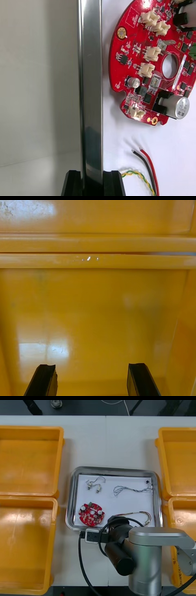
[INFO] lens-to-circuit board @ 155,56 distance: 5.5 inches
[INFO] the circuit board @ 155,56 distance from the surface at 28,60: 4.1 inches
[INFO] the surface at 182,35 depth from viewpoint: 6.2 inches
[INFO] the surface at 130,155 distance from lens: 7.0 inches
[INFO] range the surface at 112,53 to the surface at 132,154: 4.4 inches
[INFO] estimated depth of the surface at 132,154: 7.0 inches
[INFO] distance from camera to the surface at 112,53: 5.1 inches
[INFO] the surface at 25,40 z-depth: 4.4 inches
